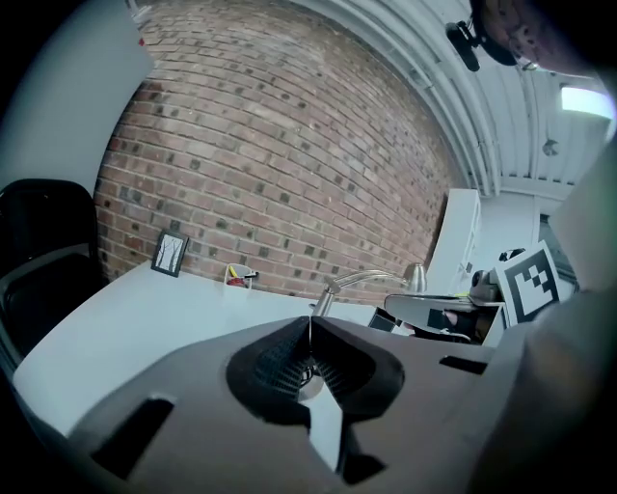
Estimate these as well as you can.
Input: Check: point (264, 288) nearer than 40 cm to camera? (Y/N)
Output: N
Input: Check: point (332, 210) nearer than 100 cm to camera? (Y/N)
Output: Y
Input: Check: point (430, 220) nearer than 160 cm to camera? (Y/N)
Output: Y
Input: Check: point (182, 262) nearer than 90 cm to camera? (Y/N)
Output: Y
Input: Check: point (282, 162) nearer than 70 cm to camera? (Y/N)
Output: Y
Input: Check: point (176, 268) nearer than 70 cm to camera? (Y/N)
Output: Y
